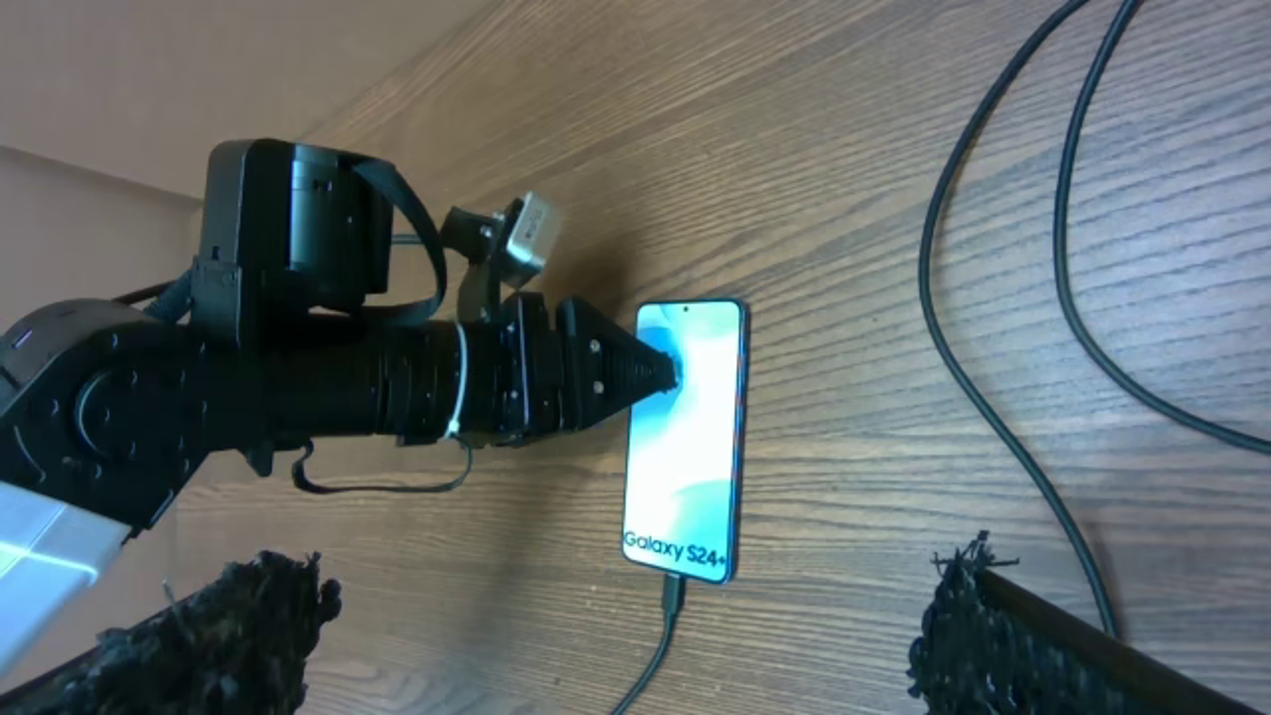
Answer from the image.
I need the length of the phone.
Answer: Physically, the phone is about 15.6 cm in length.
